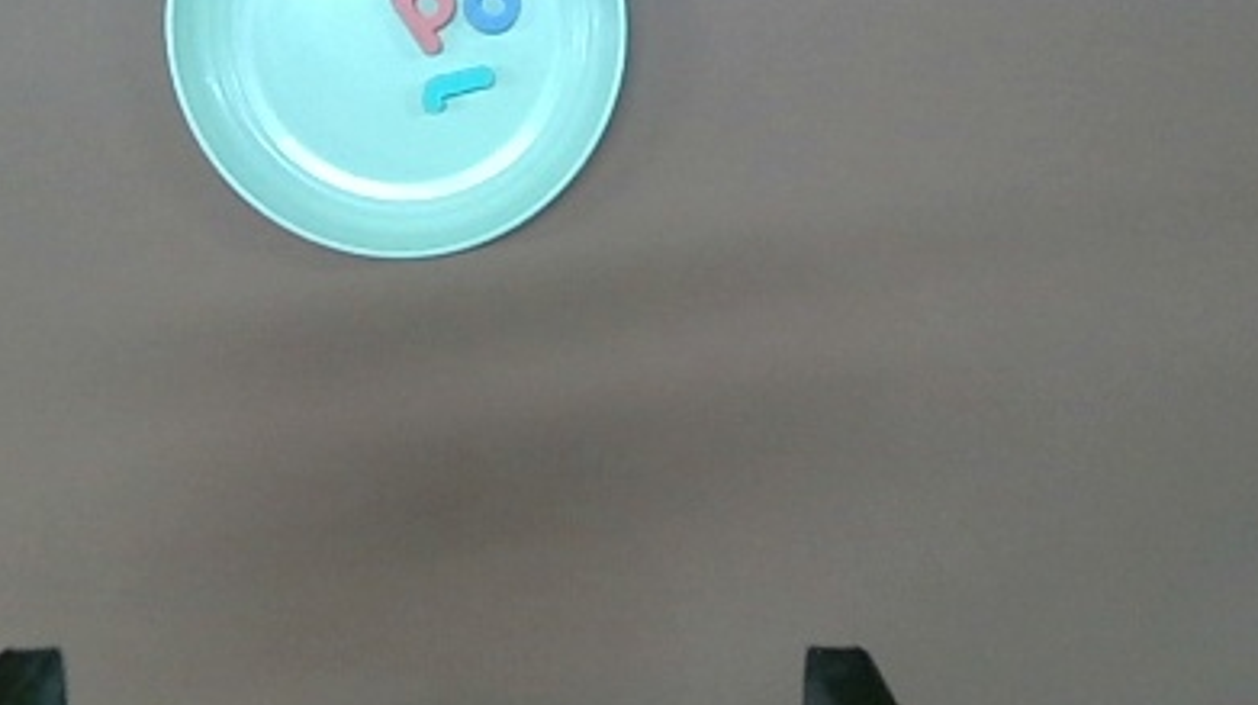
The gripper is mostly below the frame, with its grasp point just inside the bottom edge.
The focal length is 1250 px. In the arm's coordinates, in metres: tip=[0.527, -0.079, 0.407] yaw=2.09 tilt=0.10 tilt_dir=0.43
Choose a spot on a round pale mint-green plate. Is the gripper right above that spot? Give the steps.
Round pale mint-green plate: pixel (390, 149)
Where the gripper would land: (504, 175)
Offset right in the picture ~ -0.050 m
Offset up in the picture ~ 0.011 m
Picture right, in the arm's axes = (cos(yaw), sin(yaw)) = (cos(2.09), sin(2.09)) = (-0.496, 0.868)
Picture up, in the arm's axes = (-sin(yaw), cos(yaw)) = (-0.868, -0.496)
Move = offset right * picture right + offset up * picture up = -0.050 * (-0.496, 0.868) + 0.011 * (-0.868, -0.496) = (0.015, -0.049) m
Goal = tip + move = (0.527, -0.079) + (0.015, -0.049) = (0.542, -0.128) m
Distance to move = sqrt(0.015**2 + (-0.049)**2) = 0.051 m
Lined up (within 0.02 m)? 0.051 >= 0.02, so no
